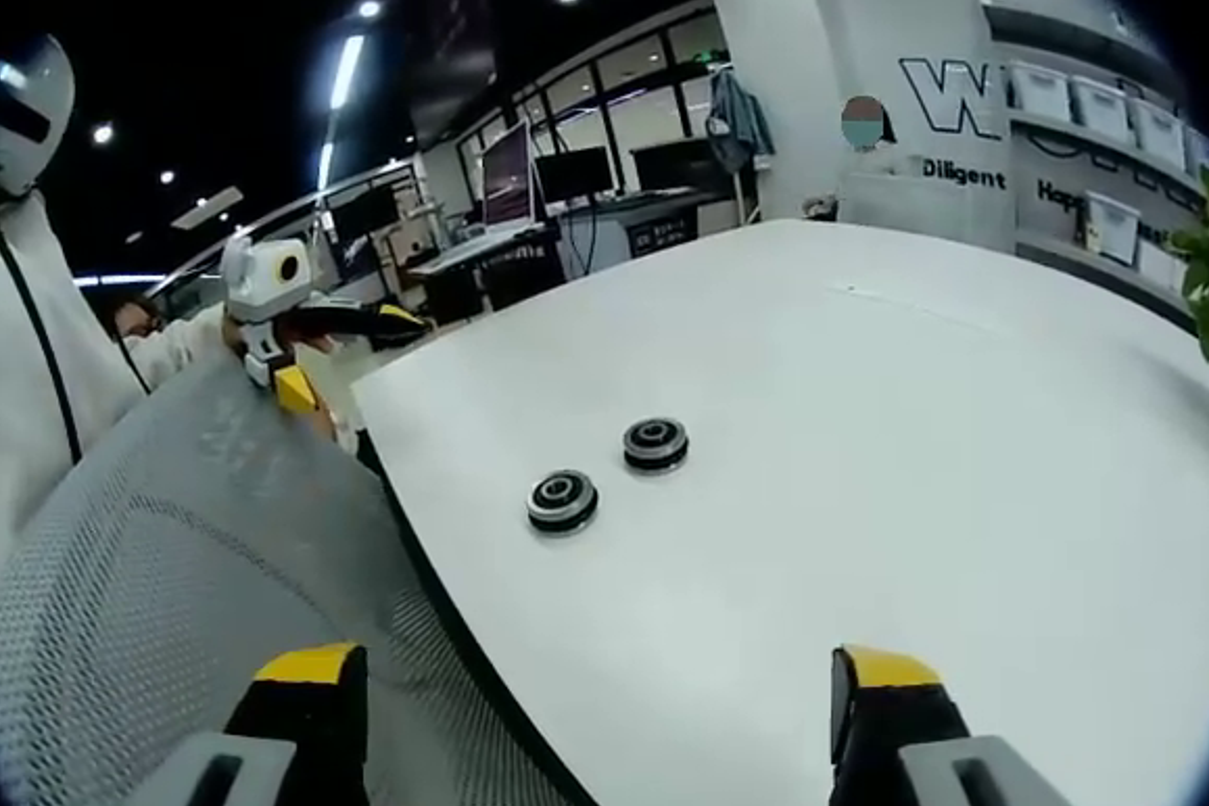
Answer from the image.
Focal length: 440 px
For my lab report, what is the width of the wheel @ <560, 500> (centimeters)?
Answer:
4.2 centimetres
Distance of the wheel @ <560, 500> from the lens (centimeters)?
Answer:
25.5 centimetres
